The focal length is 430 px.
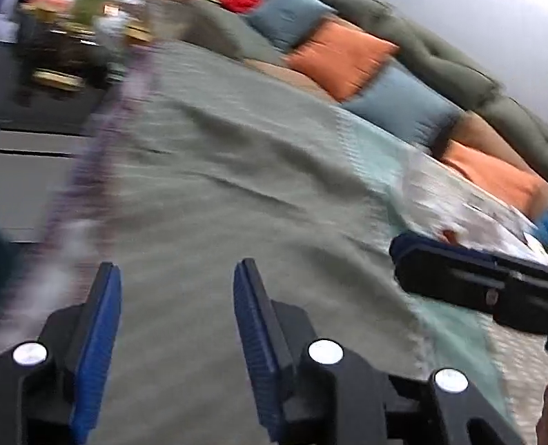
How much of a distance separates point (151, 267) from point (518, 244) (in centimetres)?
40.3

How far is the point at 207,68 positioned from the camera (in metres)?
0.40

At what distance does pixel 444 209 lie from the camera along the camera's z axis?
0.47 metres

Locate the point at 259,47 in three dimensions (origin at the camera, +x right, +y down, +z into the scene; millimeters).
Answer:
(-47, -833, 1930)

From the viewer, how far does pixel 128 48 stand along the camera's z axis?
3.006 ft

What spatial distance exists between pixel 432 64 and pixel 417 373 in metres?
1.81

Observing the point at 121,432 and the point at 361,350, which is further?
the point at 361,350

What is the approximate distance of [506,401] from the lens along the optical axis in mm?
260

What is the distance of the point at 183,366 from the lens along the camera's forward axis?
15.2 centimetres

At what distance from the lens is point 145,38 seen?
35.17 inches

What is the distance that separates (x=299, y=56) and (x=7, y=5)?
135.7cm

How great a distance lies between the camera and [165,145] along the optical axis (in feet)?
0.83

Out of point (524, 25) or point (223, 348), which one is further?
point (524, 25)

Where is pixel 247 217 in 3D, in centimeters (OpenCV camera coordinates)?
(-1.5, -0.3, 24.9)

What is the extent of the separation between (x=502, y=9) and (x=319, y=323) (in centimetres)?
211.7

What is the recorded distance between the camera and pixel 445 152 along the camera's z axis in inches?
64.45

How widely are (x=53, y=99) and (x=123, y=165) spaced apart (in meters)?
0.75

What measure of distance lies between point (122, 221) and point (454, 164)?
156.3cm

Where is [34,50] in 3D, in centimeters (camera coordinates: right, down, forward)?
(-57.1, -41.4, 85.1)

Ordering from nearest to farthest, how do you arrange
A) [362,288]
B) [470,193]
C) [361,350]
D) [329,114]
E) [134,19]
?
[361,350] → [362,288] → [329,114] → [470,193] → [134,19]

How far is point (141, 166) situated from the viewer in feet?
0.73

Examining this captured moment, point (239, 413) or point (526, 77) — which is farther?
point (526, 77)

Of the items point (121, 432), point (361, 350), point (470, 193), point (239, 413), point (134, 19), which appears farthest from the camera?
point (134, 19)
